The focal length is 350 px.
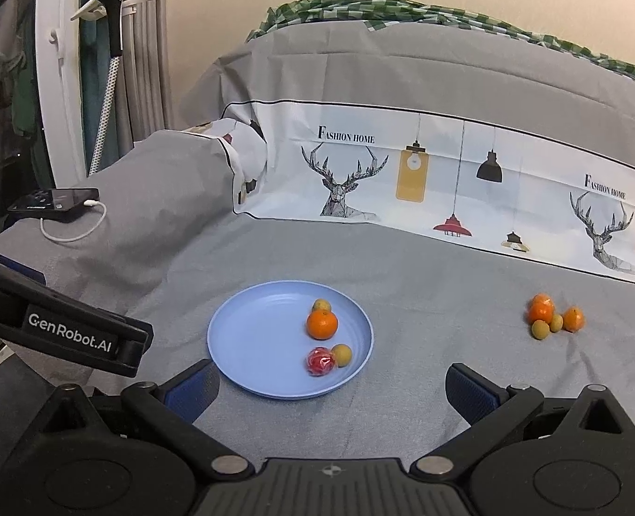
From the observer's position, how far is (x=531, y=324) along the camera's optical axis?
0.448 metres

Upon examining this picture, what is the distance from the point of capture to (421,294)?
515mm

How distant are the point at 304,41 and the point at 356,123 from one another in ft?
0.805

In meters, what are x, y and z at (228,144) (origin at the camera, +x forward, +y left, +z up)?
(0.662, 0.179, 0.229)

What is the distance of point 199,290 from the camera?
0.508 meters

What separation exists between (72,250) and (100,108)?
733mm

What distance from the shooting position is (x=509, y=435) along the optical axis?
0.202 feet

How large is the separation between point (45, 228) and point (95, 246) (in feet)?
0.271

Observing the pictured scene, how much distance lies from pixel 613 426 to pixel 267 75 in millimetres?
863

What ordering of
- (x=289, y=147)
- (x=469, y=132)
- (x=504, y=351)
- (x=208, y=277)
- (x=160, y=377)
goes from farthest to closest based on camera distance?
(x=289, y=147) > (x=469, y=132) > (x=208, y=277) > (x=504, y=351) > (x=160, y=377)

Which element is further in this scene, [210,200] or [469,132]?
[469,132]

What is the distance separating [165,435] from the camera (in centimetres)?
6.3

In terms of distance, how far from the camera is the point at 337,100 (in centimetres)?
73.2

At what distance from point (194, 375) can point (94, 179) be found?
1.640 ft

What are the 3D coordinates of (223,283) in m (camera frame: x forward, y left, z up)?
(0.525, 0.144, -0.038)

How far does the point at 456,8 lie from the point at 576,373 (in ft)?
2.908

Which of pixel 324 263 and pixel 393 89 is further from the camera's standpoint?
pixel 393 89

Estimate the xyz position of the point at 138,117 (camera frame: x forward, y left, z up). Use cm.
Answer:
(92.4, 55.9, 44.4)

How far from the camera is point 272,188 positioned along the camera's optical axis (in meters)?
0.796

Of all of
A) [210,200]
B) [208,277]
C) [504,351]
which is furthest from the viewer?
[210,200]

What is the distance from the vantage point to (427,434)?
1.026 ft

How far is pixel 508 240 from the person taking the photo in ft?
2.133

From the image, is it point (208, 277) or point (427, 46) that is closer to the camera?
point (208, 277)
